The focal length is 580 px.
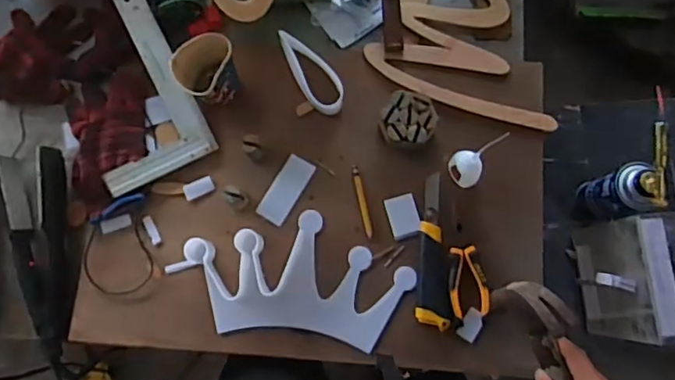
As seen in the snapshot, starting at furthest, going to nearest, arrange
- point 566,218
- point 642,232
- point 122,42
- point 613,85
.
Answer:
1. point 613,85
2. point 566,218
3. point 122,42
4. point 642,232

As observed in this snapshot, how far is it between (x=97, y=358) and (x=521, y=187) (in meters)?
1.11

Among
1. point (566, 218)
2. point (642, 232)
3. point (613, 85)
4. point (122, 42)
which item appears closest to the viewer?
point (642, 232)

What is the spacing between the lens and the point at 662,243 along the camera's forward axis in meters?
0.72

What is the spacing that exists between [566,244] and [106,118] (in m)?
0.73

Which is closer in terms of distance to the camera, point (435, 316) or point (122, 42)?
point (435, 316)

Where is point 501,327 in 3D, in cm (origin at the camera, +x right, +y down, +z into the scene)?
(20.1, 16.6, 72.4)

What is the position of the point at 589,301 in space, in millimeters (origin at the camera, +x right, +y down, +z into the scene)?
(395, 172, 921)

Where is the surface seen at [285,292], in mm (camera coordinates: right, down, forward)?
(-65, 127, 744)

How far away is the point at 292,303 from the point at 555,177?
51.5 centimetres

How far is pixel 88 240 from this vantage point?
77.9cm

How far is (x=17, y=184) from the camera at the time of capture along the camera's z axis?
786mm

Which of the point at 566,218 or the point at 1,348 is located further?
the point at 1,348

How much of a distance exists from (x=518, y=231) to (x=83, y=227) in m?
0.57

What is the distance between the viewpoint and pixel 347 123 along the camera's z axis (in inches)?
31.33

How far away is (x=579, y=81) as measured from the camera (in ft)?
4.74

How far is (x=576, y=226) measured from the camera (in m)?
0.94

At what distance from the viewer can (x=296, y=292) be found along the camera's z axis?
0.74 m

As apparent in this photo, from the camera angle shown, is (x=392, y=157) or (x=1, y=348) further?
(x=1, y=348)

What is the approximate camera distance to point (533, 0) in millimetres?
1573

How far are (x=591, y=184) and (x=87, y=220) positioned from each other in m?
0.74

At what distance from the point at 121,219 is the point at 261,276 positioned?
207 mm

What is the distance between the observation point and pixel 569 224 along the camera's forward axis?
94.8cm
